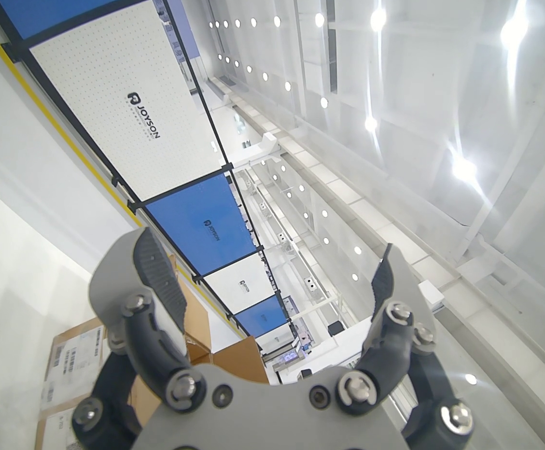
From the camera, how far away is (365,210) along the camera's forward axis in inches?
259.35

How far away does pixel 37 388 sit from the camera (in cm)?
29.5

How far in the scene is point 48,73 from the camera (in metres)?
1.598

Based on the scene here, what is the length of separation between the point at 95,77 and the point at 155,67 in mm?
464

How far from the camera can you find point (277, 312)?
15.294 ft

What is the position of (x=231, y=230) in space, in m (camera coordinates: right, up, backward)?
(-0.539, -0.068, -3.093)

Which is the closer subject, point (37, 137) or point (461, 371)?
point (37, 137)

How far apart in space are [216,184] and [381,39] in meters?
4.993

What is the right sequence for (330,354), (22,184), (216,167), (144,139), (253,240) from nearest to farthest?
(22,184) → (144,139) → (216,167) → (253,240) → (330,354)

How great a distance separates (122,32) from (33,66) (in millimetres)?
698

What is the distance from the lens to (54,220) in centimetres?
132.0

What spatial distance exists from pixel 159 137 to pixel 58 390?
2.266 m

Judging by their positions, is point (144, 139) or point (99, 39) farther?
point (144, 139)

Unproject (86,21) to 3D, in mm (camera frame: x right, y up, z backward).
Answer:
(-1313, 1436, -1516)

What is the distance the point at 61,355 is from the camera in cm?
33.0

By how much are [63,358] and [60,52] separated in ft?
7.444

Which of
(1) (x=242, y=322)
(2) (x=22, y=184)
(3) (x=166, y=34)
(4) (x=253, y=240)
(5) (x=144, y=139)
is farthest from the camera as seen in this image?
(1) (x=242, y=322)

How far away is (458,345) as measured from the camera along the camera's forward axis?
528.1cm

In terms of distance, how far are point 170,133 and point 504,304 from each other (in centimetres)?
689.3

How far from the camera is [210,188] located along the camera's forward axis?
263.7 centimetres

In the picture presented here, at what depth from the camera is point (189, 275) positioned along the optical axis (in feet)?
10.840

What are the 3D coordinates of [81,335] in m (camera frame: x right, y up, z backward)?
(-0.310, -0.178, -0.347)

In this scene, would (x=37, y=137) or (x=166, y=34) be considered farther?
(x=166, y=34)
